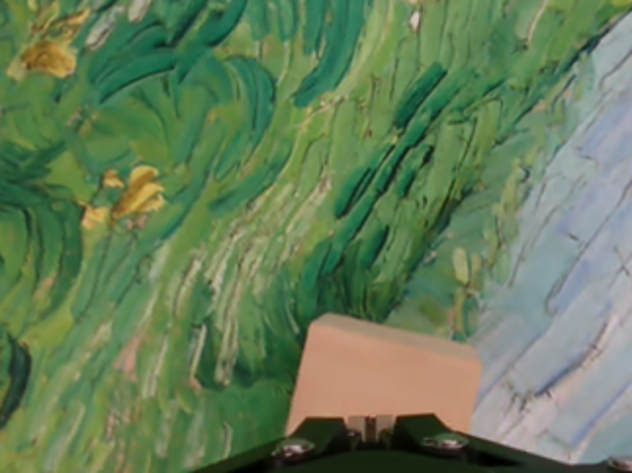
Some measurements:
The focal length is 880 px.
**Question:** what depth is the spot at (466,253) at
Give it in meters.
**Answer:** ~0.355m

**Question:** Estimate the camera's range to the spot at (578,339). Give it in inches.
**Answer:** ~13.8in

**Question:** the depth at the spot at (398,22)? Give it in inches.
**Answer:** ~14.2in

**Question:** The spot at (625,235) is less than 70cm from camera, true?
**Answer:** yes

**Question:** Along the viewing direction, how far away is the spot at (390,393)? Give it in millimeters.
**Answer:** ~301mm

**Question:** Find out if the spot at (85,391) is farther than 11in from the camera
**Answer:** yes

